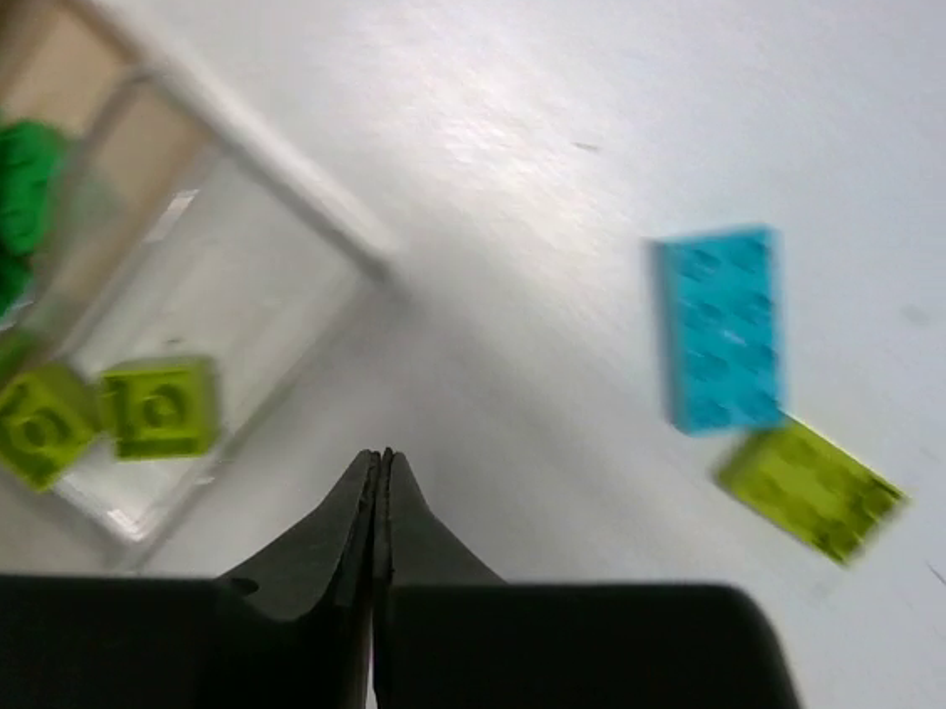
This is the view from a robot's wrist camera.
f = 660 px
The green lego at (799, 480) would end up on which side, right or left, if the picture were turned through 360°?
right
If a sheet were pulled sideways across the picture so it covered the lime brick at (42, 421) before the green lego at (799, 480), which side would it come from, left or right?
left
